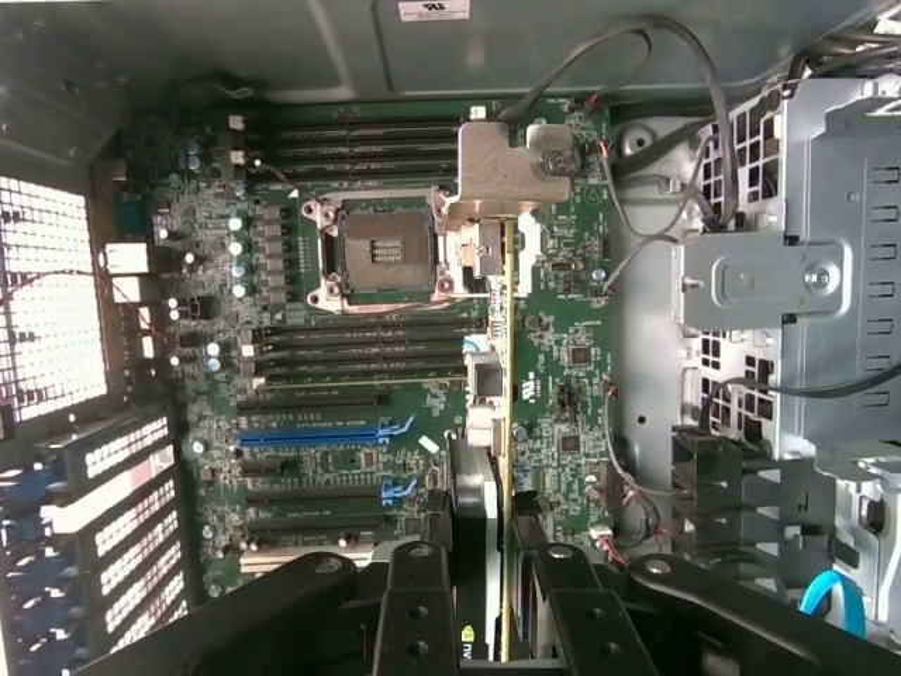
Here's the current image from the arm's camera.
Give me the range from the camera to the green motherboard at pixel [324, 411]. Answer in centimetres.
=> 35.9
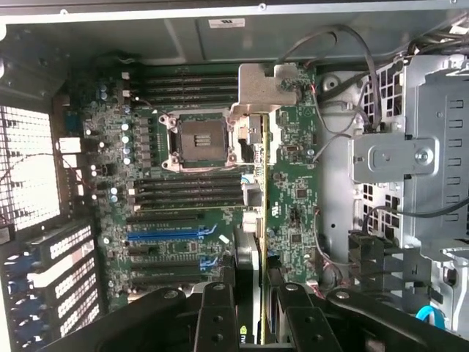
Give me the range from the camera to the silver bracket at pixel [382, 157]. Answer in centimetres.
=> 28.4
